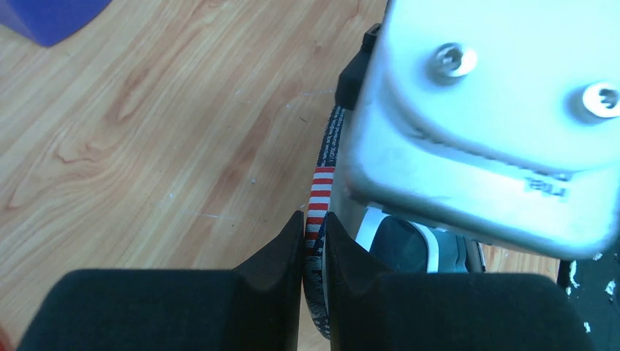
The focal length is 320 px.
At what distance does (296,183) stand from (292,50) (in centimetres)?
12.0

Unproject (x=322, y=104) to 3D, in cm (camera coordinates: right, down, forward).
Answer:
(0.6, -6.1, 26.2)

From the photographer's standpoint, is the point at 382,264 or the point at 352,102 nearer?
the point at 382,264

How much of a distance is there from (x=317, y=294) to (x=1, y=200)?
0.214 m

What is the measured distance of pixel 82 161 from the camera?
21.3 centimetres

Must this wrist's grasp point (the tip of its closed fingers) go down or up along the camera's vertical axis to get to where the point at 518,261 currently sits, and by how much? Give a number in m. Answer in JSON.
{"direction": "down", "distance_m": 0.048}

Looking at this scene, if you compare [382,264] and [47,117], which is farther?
[47,117]

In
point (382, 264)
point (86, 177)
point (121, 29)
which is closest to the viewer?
point (382, 264)

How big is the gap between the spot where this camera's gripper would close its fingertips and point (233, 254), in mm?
90

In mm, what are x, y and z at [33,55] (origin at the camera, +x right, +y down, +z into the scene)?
(-206, -91, 229)

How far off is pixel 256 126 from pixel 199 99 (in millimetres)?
49

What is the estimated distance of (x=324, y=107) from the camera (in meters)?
0.261

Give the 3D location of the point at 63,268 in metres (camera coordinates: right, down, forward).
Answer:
(-0.155, 0.055, 0.192)

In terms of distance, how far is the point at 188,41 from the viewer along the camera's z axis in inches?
10.10

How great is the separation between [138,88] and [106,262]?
0.127 meters

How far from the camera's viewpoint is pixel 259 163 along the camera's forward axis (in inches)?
9.29

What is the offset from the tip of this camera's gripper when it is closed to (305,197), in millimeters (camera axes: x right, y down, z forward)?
(-6, -4, 85)

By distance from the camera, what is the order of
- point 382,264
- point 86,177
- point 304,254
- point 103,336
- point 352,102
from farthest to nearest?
1. point 86,177
2. point 304,254
3. point 352,102
4. point 382,264
5. point 103,336

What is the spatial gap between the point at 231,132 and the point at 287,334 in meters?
0.192

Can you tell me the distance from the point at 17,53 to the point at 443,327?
0.320 meters

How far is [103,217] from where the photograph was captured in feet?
0.672

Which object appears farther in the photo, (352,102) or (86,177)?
(86,177)

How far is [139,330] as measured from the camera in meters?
0.030

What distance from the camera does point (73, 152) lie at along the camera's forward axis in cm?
21.4

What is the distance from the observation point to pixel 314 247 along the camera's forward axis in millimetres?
130

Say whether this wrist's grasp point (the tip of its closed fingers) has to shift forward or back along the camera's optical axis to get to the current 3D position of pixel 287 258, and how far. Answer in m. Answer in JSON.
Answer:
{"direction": "back", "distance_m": 0.059}

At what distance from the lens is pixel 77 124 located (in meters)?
0.220
